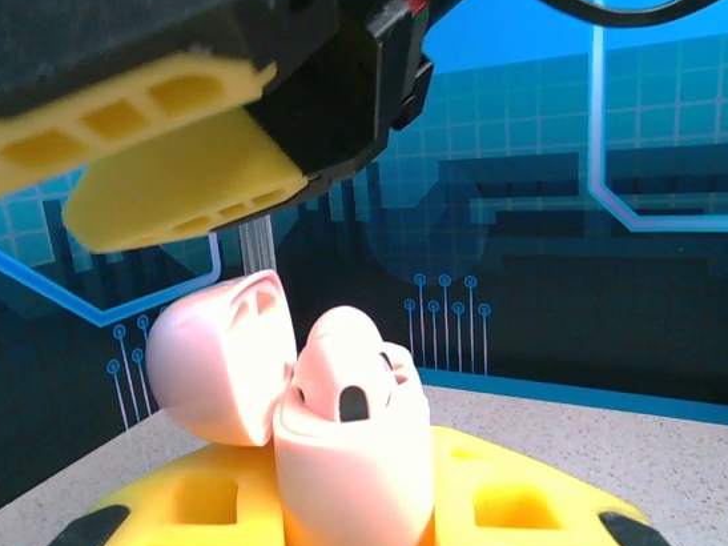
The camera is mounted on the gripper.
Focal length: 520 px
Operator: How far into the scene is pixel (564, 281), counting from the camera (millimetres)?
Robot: 658mm.
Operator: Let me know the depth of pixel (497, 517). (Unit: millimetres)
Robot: 69mm.
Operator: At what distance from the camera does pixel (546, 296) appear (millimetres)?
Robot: 672mm.
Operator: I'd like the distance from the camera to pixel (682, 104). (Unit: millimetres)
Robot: 556mm.
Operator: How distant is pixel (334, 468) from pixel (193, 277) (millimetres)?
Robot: 731mm.
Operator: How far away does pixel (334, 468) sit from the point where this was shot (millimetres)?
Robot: 57mm.
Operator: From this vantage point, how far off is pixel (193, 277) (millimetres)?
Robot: 746mm.
